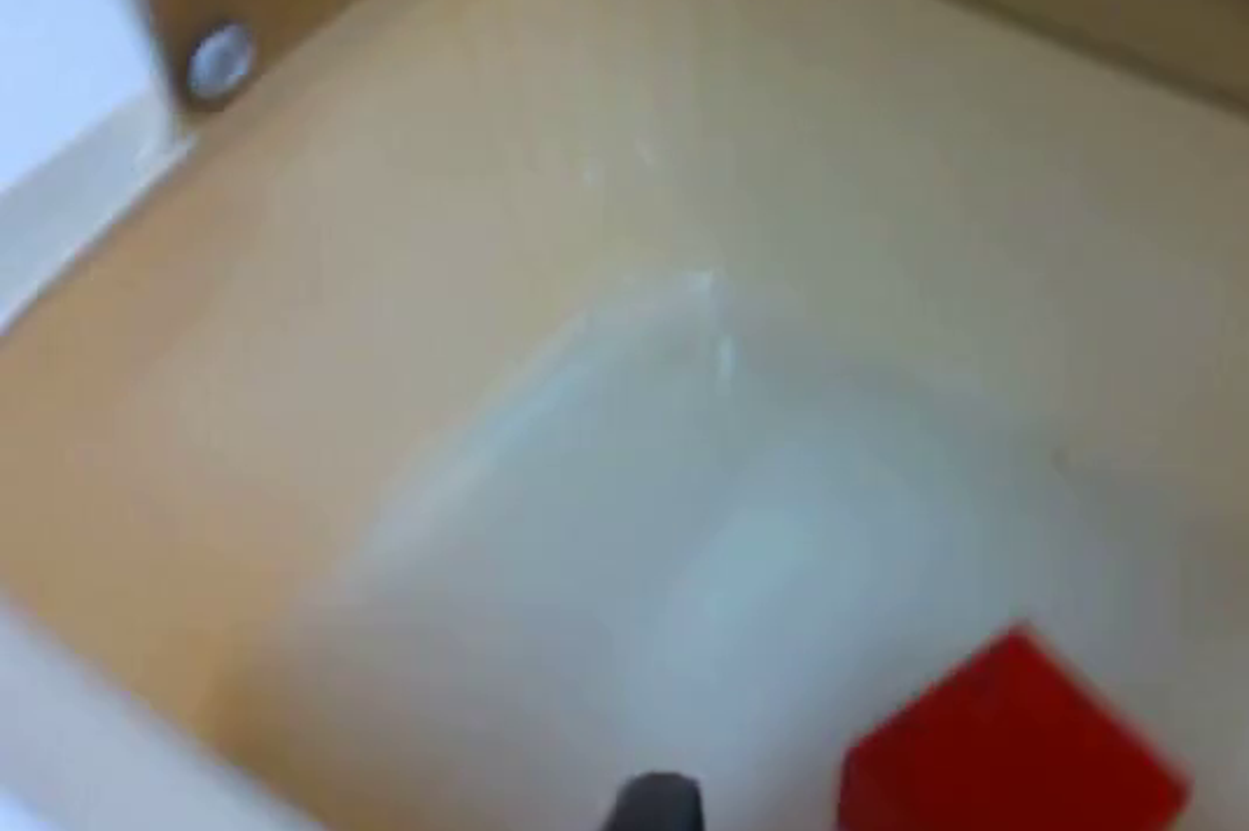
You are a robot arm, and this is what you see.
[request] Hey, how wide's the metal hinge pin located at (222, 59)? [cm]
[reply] 1.2 centimeters
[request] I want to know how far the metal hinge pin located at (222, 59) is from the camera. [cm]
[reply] 26.9 centimeters
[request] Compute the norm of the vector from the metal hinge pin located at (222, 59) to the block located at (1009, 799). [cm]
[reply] 20.5 centimeters
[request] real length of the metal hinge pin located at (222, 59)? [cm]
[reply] 1.7 centimeters
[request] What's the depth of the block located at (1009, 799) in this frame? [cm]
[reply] 27.7 centimeters
